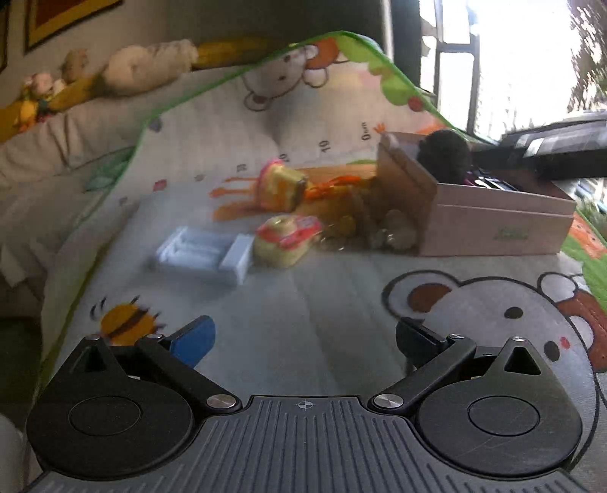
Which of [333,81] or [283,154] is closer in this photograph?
[333,81]

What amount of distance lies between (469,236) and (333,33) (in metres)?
0.56

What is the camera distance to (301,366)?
156 millimetres

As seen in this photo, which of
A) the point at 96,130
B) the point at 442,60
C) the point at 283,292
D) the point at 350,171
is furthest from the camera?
the point at 442,60

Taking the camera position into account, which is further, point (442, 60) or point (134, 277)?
point (442, 60)

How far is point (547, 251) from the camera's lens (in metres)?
0.23

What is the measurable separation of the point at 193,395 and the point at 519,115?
2922 mm

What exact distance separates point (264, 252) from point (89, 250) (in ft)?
1.16

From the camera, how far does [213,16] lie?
94.6 cm

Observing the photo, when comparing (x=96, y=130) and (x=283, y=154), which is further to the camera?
(x=96, y=130)

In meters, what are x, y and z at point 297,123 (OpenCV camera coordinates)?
(-0.017, -0.293, 0.611)

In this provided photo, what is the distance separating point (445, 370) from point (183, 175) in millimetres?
695

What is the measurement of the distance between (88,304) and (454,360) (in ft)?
0.83

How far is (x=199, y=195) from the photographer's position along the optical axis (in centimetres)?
34.4

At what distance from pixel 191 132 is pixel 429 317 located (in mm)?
687

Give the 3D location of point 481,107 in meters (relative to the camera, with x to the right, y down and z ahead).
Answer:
(1.811, -1.468, 2.211)

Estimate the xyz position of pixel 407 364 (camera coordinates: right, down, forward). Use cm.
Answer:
(6.1, 6.8, 15.2)

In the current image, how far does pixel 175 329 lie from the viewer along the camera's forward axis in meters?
0.17

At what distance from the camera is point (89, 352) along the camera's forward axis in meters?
0.07

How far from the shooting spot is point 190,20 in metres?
0.93

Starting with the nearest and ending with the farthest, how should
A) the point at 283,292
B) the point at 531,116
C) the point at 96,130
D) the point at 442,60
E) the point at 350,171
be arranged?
the point at 283,292
the point at 350,171
the point at 96,130
the point at 531,116
the point at 442,60

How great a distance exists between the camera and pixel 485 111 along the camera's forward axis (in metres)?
2.19

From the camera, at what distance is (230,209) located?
312 mm
